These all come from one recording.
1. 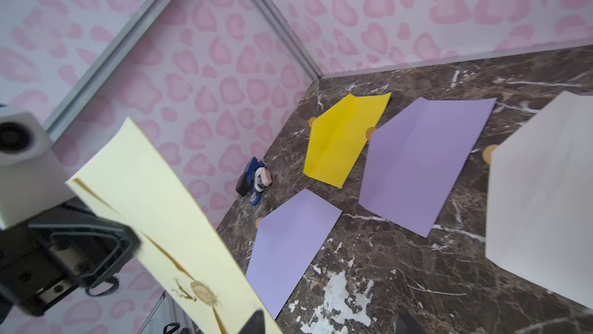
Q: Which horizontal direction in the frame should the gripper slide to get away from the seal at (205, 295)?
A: Right.
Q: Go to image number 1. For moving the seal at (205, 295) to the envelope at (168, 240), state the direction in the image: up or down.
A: Up.
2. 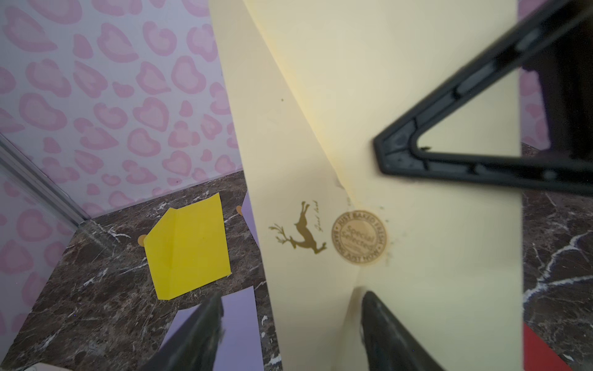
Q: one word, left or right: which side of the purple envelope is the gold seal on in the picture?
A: Right.
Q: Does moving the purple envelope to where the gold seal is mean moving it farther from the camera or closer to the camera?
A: Closer.
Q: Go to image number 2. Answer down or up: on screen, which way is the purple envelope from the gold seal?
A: Down.
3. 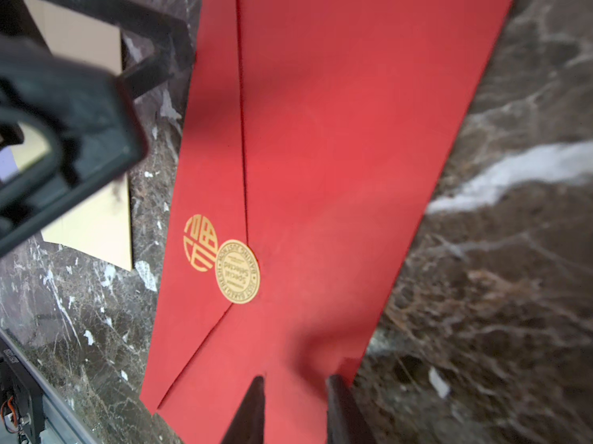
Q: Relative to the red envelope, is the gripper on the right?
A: No.
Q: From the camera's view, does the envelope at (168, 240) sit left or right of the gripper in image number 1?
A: Left.
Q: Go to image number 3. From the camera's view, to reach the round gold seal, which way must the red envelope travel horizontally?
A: Left.
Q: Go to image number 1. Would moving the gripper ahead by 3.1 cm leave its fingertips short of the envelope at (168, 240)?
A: Yes.
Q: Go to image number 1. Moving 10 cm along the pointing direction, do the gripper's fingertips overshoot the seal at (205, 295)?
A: Yes.
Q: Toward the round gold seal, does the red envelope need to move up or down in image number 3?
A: Down.
